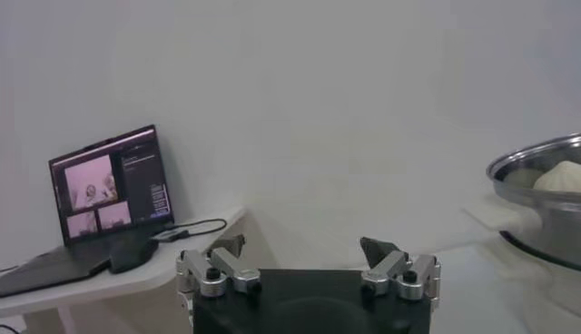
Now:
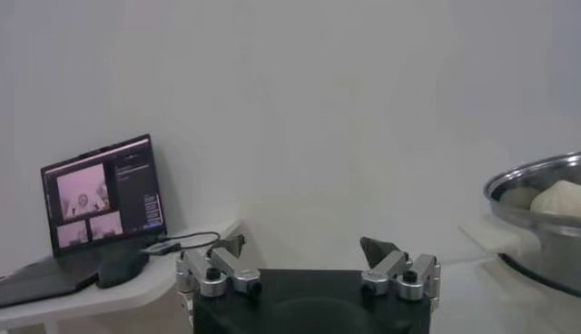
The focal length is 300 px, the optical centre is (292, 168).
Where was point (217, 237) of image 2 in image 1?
[224, 224]
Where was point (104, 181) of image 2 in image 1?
[111, 172]
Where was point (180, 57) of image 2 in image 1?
[182, 47]
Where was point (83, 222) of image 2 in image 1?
[91, 213]
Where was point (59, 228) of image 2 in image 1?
[69, 218]
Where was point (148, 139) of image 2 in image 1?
[153, 129]
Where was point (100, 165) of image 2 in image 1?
[106, 156]
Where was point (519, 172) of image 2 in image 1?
[522, 154]
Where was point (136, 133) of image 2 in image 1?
[141, 125]
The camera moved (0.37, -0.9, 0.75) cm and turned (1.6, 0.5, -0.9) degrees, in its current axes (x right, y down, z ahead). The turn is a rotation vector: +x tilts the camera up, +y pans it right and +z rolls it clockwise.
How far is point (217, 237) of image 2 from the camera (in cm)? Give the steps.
In image 1: (224, 224)
Lens distortion: small
Corrected for the turn = (224, 224) rotated by (-1.6, -0.5, 0.9) degrees = (220, 232)
Parallax in y = 232 - 237 = -5 px, too small to triangulate
Estimated depth: about 60.1 cm
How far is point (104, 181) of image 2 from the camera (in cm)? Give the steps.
In image 1: (111, 172)
Lens distortion: small
Corrected for the turn = (111, 172) rotated by (-1.6, -0.5, 0.9) degrees = (107, 178)
Parallax in x = 107 - 104 = 3 px, too small to triangulate
Estimated depth: about 79.2 cm
